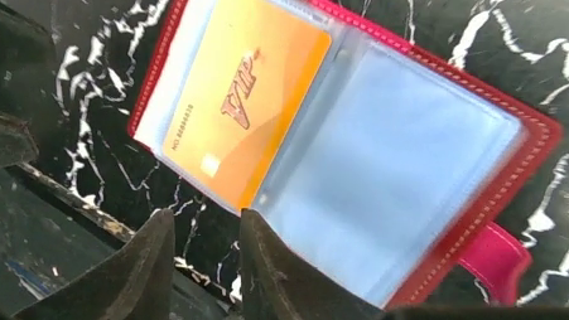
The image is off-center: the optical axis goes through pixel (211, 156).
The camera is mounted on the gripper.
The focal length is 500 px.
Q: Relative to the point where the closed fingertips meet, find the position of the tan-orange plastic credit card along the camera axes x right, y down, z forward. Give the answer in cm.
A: (2.1, -6.1, 5.5)
